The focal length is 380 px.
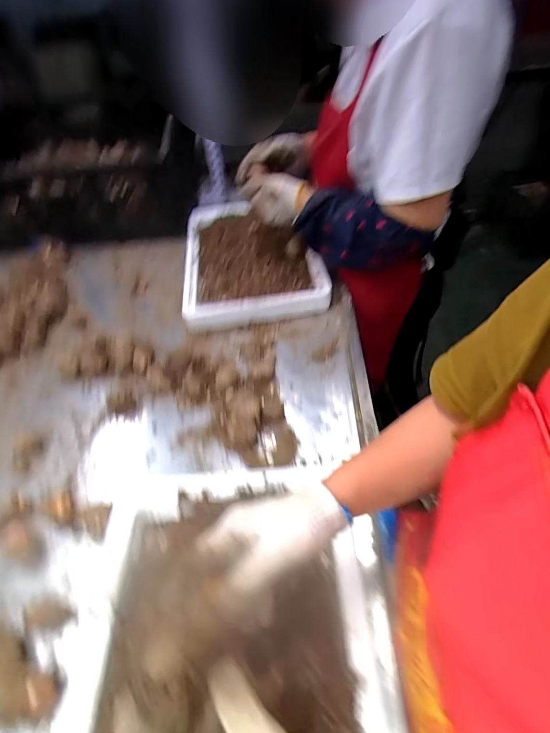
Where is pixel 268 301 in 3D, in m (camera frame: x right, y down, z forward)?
(-0.012, -0.128, 0.745)

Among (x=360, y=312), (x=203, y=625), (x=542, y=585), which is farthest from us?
(x=360, y=312)

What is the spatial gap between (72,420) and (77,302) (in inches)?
12.06

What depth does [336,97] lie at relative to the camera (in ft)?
2.294

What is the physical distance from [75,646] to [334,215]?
0.697m

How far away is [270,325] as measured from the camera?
76.1cm

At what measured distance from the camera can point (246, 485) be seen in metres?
0.493

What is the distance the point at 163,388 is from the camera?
0.675 meters

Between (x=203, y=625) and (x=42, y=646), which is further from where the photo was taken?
(x=42, y=646)

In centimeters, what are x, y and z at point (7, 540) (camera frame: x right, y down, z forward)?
(-34.6, 22.5, 49.2)

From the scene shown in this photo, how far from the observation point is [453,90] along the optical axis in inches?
18.79

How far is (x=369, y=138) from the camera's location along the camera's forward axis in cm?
56.6

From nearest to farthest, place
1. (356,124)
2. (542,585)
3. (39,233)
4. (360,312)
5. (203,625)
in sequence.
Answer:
(542,585)
(203,625)
(356,124)
(360,312)
(39,233)

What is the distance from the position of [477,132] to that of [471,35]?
105 mm

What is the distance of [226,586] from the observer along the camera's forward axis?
28.9cm

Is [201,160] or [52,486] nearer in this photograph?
[52,486]

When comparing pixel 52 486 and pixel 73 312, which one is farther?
pixel 73 312

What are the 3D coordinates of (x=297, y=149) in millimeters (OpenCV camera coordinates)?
(44, -429, 750)

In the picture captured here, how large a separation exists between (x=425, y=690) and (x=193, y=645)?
0.181 m

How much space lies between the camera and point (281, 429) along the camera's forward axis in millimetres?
599

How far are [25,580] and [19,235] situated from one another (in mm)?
837

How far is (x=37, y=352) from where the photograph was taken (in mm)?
752

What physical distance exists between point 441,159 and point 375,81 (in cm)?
13.3
